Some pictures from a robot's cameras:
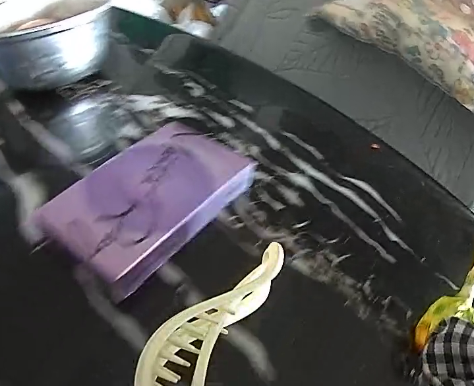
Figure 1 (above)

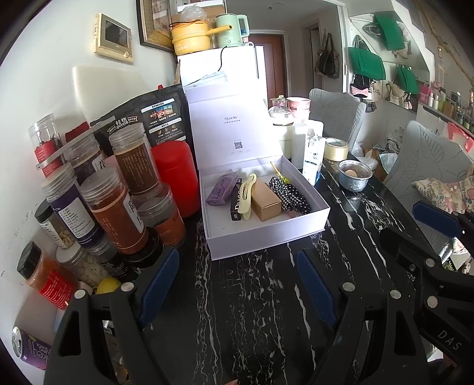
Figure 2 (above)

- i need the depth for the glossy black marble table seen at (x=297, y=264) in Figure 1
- 17.4 centimeters.
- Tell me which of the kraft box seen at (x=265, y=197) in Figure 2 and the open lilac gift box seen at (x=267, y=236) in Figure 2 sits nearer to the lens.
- The open lilac gift box.
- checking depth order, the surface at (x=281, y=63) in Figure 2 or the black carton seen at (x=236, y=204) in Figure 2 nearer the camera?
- The black carton seen at (x=236, y=204) in Figure 2.
